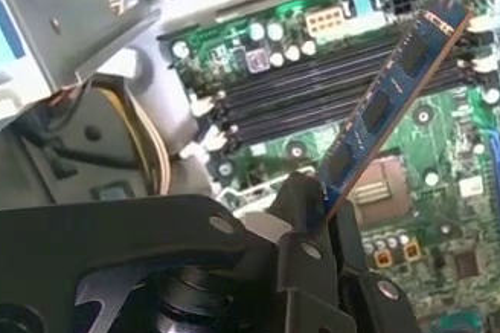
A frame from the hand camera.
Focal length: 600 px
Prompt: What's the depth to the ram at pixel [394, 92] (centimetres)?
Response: 13.7

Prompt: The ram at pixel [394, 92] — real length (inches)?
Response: 2.0

